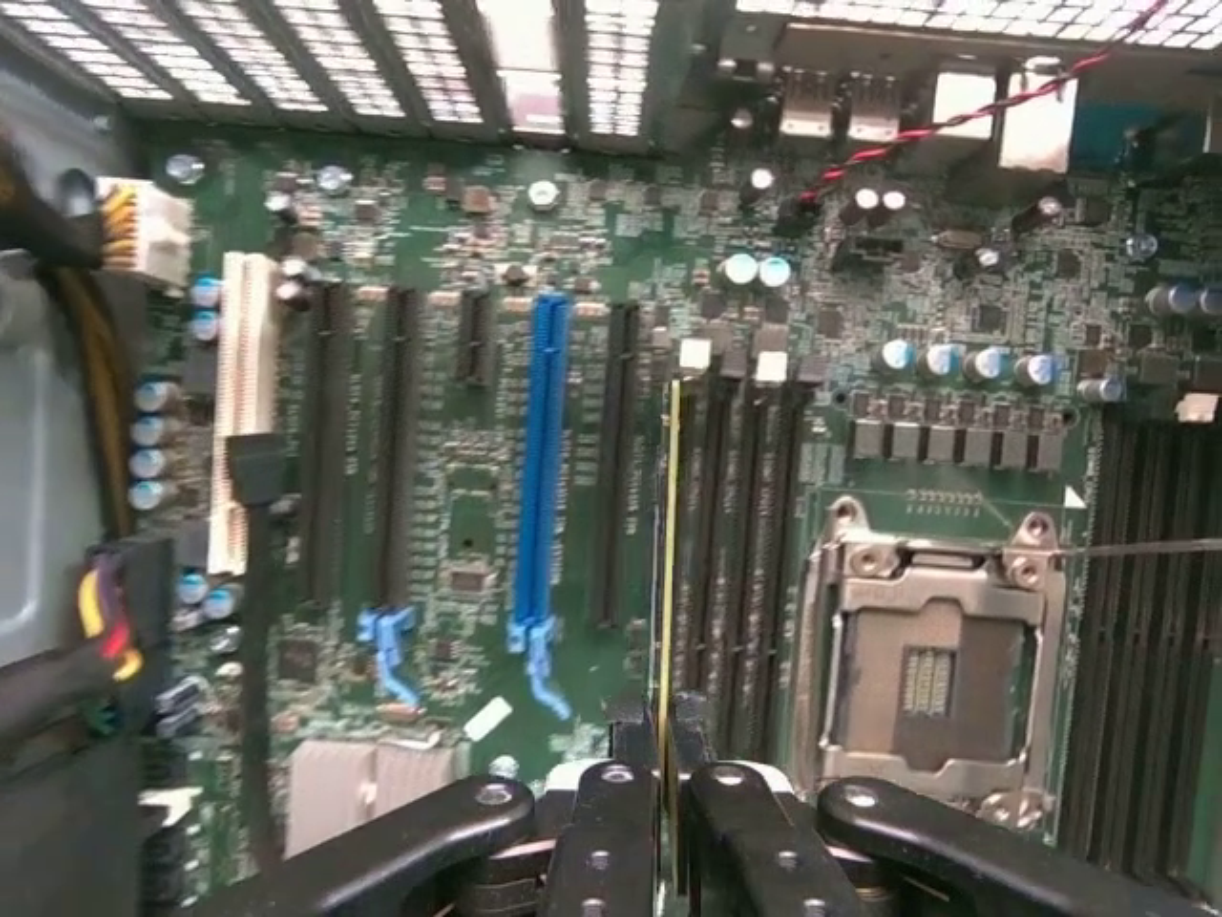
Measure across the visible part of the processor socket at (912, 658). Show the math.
Physical span ≈ 7.7 cm
Endpoints: (796, 648), (1057, 671)
Span in the image = √((1057 − 796)² + (671 − 648)²) = 262 px
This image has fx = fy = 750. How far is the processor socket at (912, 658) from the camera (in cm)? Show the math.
Depth = focal length × physical span / span in the image = 750 × 7.7 / 262 = 22.0 cm
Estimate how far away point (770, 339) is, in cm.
20.8
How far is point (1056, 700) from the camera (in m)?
0.22
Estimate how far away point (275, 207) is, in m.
0.20
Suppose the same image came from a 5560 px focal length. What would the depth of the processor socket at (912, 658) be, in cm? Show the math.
Depth = focal length × physical span / span in the image = 5560 × 7.7 / 262 = 163.4 cm
